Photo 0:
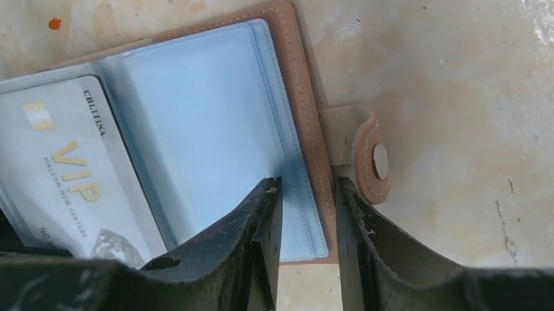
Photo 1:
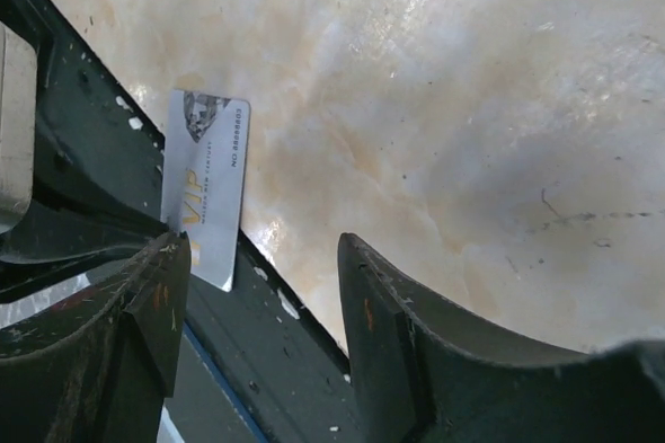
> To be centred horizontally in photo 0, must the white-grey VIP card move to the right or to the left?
Right.
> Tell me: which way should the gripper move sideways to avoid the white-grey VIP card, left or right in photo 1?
Right.
